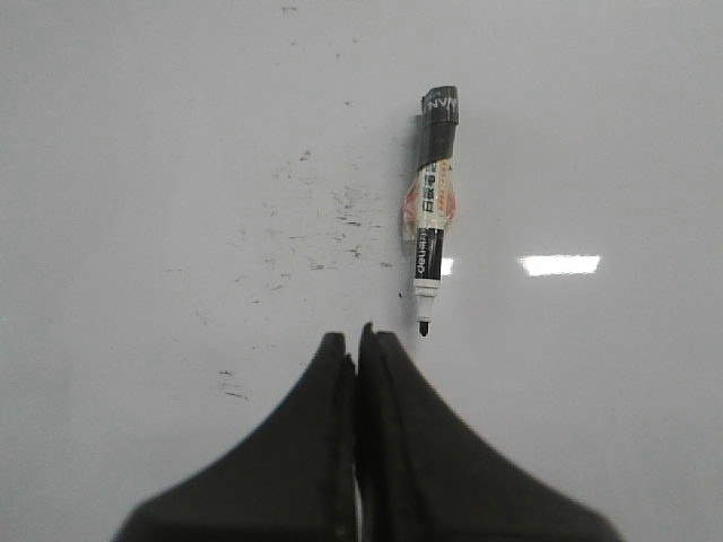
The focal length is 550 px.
**Question:** What's the camera depth reading for the spot at (x=653, y=487) in mm?
**Answer:** About 320 millimetres

**Question:** So is the spot at (x=584, y=92) further from the camera than 700 millimetres, would you say?
**Answer:** No

**Question:** Say the depth of the spot at (x=558, y=438). Use mm.
**Answer:** About 326 millimetres

